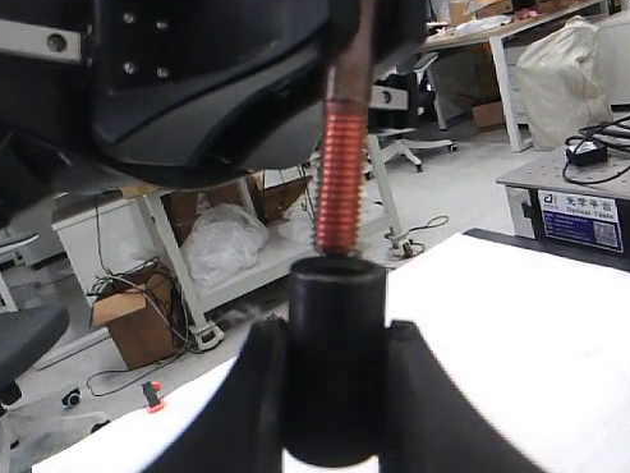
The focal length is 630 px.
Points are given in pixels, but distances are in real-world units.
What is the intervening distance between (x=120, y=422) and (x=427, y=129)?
4.502 meters

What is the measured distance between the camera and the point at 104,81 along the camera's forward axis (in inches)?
6.21

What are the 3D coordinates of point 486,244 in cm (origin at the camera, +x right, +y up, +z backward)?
(23.2, -1.1, -84.0)

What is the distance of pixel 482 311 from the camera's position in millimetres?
682

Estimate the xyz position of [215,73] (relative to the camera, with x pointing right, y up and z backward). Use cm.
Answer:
(-2.3, 3.7, -14.1)

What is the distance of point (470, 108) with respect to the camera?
4710 millimetres

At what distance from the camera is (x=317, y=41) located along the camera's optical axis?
0.121 m

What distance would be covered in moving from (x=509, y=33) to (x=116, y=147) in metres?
3.881

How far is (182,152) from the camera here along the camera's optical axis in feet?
0.542

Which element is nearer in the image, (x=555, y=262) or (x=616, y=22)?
(x=555, y=262)

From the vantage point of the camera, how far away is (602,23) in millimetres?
3610

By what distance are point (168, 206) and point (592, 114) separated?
7.816ft

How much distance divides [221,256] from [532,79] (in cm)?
208.6

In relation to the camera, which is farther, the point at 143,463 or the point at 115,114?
the point at 143,463

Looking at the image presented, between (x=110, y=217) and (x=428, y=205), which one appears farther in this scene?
(x=428, y=205)

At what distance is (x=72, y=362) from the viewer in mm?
2910

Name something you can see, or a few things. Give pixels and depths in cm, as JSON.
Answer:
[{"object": "sleeve", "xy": [335, 348], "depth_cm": 10.4}]

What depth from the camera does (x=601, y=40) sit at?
11.900 feet
